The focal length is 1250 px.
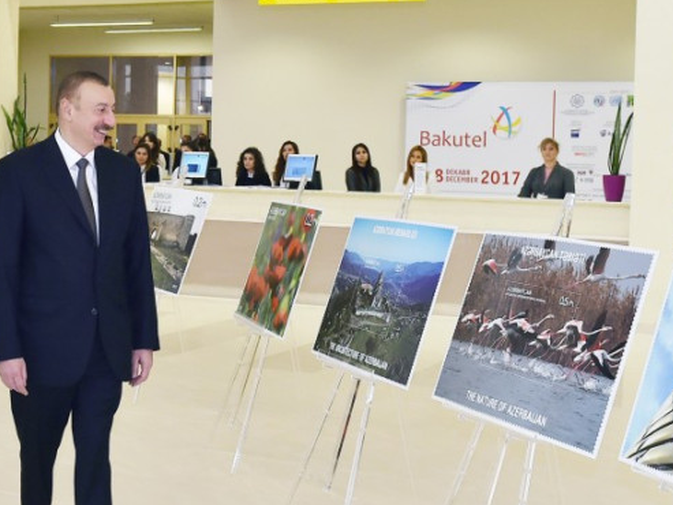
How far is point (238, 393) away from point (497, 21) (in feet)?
29.8

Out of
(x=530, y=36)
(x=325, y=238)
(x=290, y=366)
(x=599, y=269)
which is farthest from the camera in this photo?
(x=530, y=36)

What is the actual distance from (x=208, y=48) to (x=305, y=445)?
15267 millimetres

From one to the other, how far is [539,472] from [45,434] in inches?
114

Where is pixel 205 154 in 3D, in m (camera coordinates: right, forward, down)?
(-1.33, 12.81, -0.99)

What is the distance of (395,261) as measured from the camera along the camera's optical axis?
5.12 meters

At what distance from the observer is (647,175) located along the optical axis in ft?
34.5

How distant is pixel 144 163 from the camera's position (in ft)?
47.4

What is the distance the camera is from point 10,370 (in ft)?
12.6

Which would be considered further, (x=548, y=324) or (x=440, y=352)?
(x=440, y=352)

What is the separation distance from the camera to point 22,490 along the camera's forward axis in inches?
166

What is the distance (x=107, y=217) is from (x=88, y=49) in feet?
62.3

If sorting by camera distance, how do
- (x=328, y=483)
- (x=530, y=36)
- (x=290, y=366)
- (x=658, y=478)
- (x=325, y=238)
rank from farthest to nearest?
(x=530, y=36) > (x=325, y=238) > (x=290, y=366) > (x=328, y=483) > (x=658, y=478)

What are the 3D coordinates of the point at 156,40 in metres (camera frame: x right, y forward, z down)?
(-3.08, 21.70, -3.63)

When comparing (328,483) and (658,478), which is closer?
(658,478)

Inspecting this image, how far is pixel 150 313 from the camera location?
163 inches

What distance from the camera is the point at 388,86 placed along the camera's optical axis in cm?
1657

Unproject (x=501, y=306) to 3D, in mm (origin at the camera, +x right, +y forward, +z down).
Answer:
(584, 4398, 190)

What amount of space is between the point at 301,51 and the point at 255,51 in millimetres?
686

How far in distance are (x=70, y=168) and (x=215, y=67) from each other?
45.4 ft

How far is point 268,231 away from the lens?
6.78 metres

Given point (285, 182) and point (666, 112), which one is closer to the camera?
point (666, 112)

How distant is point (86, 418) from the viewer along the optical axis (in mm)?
4006
